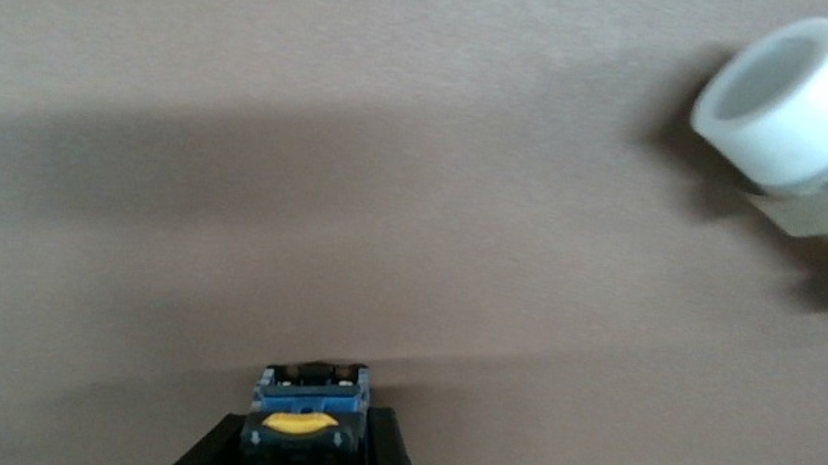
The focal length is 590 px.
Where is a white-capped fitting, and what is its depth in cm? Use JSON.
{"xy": [761, 112], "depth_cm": 13.7}
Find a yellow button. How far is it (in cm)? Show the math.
Pixel: (295, 424)
Edges: (263, 423), (337, 423)
Size in the image = 337 - 263 = 74 px
True size ≈ 1.7 cm
Distance = focal length × true size / size in the image = 590 × 1.7 / 74 = 13.6 cm
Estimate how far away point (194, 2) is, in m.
0.155
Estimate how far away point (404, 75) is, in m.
0.160
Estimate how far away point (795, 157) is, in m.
0.136
